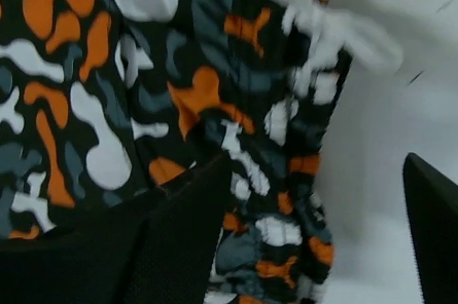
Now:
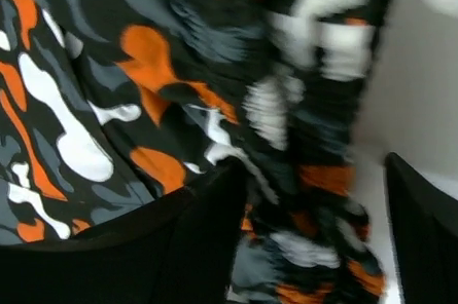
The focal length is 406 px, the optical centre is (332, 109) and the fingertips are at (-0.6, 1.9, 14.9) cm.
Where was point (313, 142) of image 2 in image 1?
[301, 141]
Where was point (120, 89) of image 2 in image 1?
[161, 112]
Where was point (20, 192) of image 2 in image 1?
[25, 201]
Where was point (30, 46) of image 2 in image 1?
[87, 79]
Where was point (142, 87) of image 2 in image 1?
[184, 110]
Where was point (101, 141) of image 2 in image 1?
[130, 152]
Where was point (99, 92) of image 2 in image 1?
[141, 114]
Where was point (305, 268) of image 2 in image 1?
[277, 247]
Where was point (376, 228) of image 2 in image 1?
[329, 219]
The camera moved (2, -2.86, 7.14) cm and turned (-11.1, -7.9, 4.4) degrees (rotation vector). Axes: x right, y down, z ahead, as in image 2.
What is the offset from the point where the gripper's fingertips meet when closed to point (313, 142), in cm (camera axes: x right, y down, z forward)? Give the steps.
Match in image 1: (301, 141)
Lens distortion: small
Corrected for the turn = (301, 141) rotated by (11.1, 7.9, -4.4) degrees = (357, 62)
Disparity in y = 62 − 142 = -80 px
Pixels from centre = 62 − 109 = -47 px
Depth = (focal length × move down − pixels from centre × move ahead) / disparity = (406 × (-2.86) − (-47) × 7.14) / (-80) = (-1161.16 − (-335.58)) / (-80) = -825.58 / (-80) = 10.3 cm
Right of the camera = (x − centre x) × depth / focal length = (313 − 332) × 10.3 / 406 = -0.5 cm
Down from the camera = (y − centre y) × depth / focal length = (142 − 109) × 10.3 / 406 = 0.8 cm
Offset = (right, down, depth) − fingertips = (-0.5, 0.8, 10.3) − (-0.6, 1.9, 14.9) = (0.1, -1.1, -4.6) cm
Between the fingers? no
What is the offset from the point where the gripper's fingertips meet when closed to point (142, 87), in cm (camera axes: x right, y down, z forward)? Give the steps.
Match in image 1: (184, 110)
Lens distortion: small
Corrected for the turn = (184, 110) rotated by (11.1, 7.9, -4.4) degrees = (241, 41)
Disparity in x = 241 − 142 = 99 px
Pixels from centre = 241 − 332 = -91 px
Depth = (focal length × move right − pixels from centre × move ahead) / disparity = (406 × 2 − (-91) × 7.14) / 99 = (812 − (-649.74)) / 99 = 1461.74 / 99 = 14.8 cm
Right of the camera = (x − centre x) × depth / focal length = (142 − 332) × 14.8 / 406 = -6.9 cm
Down from the camera = (y − centre y) × depth / focal length = (87 − 109) × 14.8 / 406 = -0.8 cm
Offset = (right, down, depth) − fingertips = (-6.9, -0.8, 14.8) − (-0.6, 1.9, 14.9) = (-6.3, -2.7, -0.1) cm
Between the fingers? no
